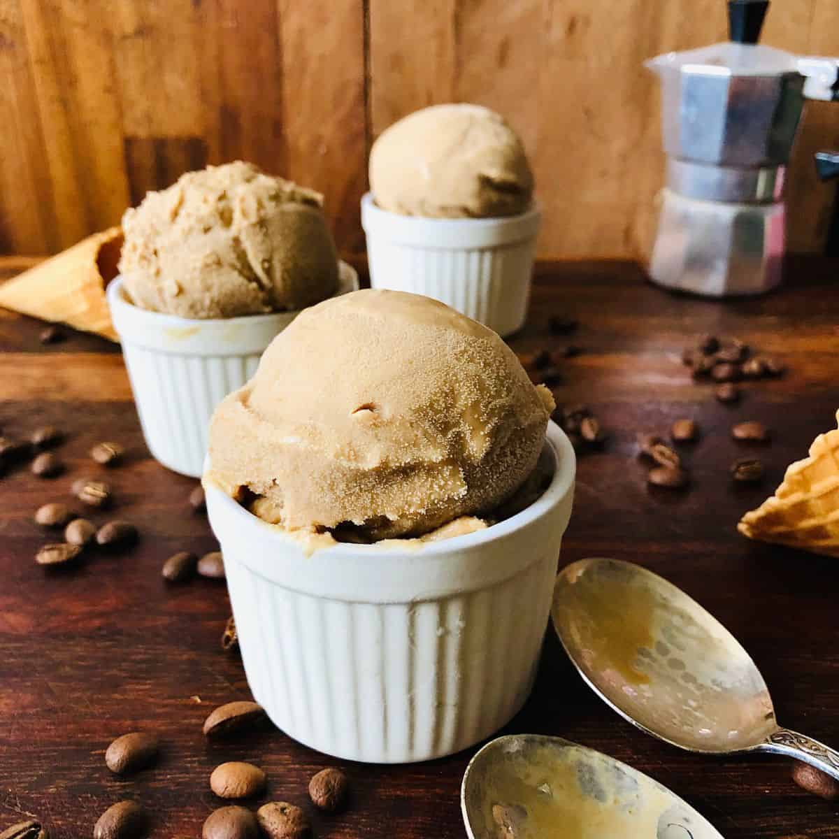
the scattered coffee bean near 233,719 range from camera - 248 mm
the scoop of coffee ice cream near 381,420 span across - 63 mm
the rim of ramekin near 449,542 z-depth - 223 mm
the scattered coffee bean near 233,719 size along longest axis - 12 mm
